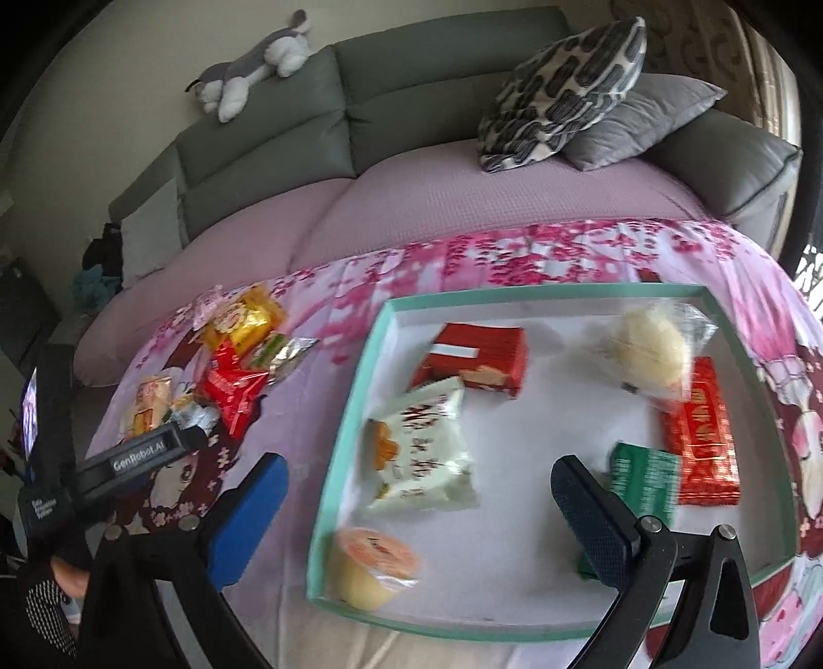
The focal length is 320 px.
Which side of the white packet seen at (x=422, y=453) needs a block so the green packet seen at (x=642, y=484) can't slide sideways into it, left or right, from the camera's view?
(a) left
(b) right
Answer: b
Would a person facing the camera see the jelly cup to the left of the green packet seen at (x=642, y=484)?
(a) yes
(b) no
Answer: b
Which of the white packet seen at (x=422, y=453) or the jelly cup survives longer if the picture is cropped upward from its bottom?
(a) the jelly cup
(b) the white packet
Answer: b
A helper must lay a rope straight from the camera to one object. Which requires the shortest rope, the green packet seen at (x=642, y=484) or the white packet seen at (x=422, y=453)?
(a) the white packet
(b) the green packet
Answer: b
